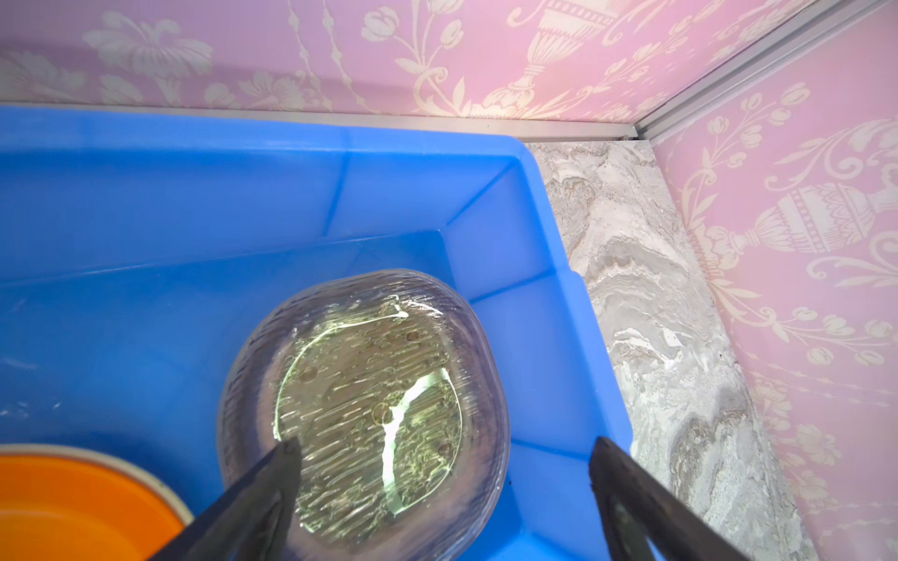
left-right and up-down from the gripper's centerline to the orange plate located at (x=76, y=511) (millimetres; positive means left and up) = (139, -39)
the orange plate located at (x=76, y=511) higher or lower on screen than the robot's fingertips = lower
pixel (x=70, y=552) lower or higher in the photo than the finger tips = lower
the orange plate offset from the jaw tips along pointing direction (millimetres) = 6
